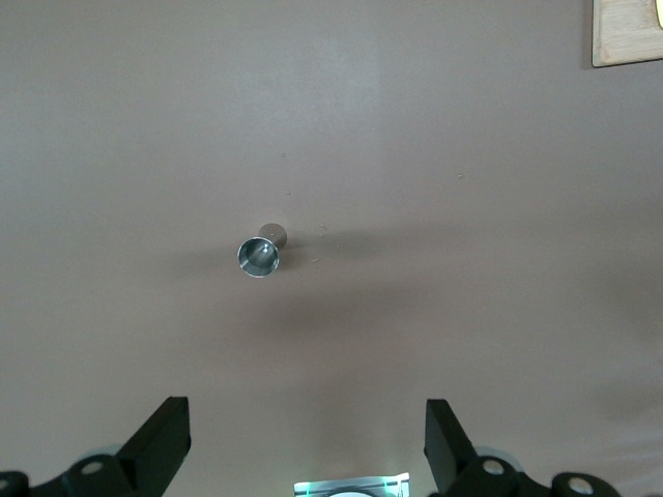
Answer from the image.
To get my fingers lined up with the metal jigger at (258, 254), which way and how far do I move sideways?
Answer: 8 cm to the left
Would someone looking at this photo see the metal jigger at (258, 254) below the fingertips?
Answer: No
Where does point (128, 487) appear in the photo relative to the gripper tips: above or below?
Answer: Below
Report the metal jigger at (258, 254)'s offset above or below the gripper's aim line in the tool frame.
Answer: 3 cm up
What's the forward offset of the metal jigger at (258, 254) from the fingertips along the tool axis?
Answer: About 33 cm
